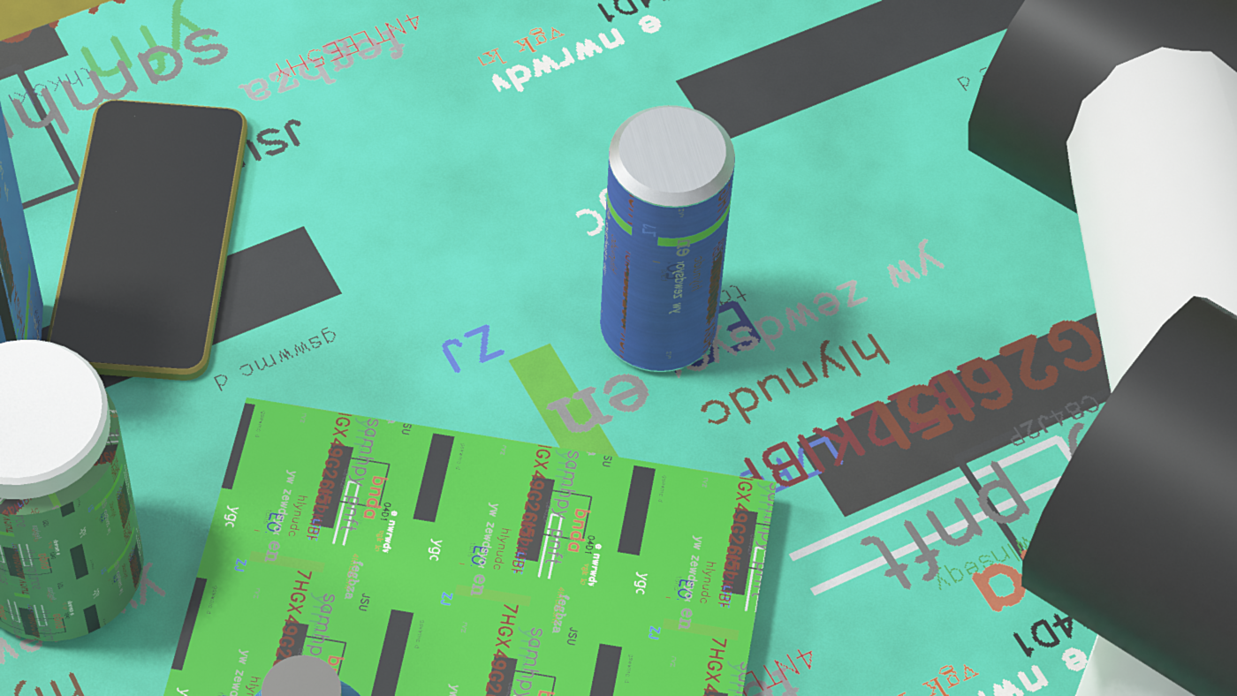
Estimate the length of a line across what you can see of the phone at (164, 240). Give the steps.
Actual size ~ 7.4 cm
Edge pixels: (69, 225), (227, 251)
Apparent size = sqrt((227 - 69)**2 + (251 - 225)**2) = 160 px
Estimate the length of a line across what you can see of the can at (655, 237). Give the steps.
Actual size ~ 5.2 cm
Edge pixels: (605, 235), (725, 242)
Apparent size = sqrt((725 - 605)**2 + (242 - 235)**2) = 120 px
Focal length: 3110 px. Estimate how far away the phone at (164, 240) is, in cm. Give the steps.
Depth = focal length * actual size / apparent size = 3110 * 7.4 / 160 = 143.8 cm
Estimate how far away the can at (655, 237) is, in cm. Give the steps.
Depth = focal length * actual size / apparent size = 3110 * 5.2 / 120 = 134.8 cm
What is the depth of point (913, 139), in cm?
147.8
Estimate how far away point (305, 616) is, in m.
1.30
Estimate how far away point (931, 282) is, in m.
1.43
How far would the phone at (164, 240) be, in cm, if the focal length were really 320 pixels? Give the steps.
Depth = focal length * actual size / apparent size = 320 * 7.4 / 160 = 14.8 cm
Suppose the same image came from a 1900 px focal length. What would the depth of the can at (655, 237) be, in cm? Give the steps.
Depth = focal length * actual size / apparent size = 1900 * 5.2 / 120 = 82.3 cm
